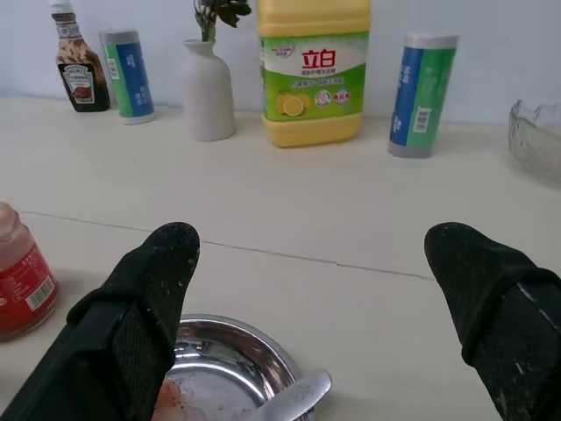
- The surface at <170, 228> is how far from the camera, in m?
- 0.096 m
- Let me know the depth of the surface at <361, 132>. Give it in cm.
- 54.6 cm
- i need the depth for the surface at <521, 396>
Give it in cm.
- 6.4 cm
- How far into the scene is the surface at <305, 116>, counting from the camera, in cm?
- 47.1 cm
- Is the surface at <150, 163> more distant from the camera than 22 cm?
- yes
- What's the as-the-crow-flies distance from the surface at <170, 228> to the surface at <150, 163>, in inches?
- 16.1 in
